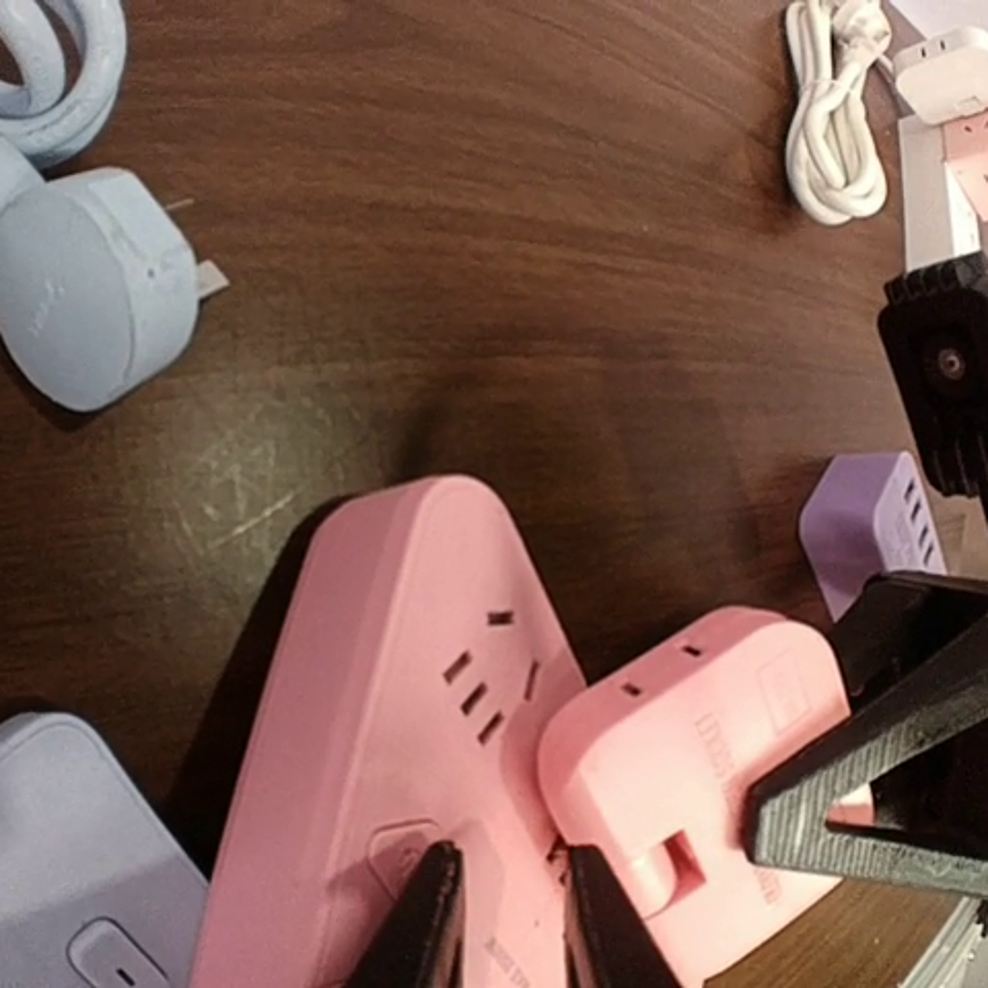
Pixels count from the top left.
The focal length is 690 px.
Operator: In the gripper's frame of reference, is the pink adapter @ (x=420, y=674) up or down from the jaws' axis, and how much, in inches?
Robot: 0.9 up
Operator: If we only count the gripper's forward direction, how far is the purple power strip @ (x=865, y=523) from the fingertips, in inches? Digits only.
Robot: 5.1
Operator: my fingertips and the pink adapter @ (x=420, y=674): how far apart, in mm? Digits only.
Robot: 33
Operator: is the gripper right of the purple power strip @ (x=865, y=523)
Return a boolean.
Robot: false
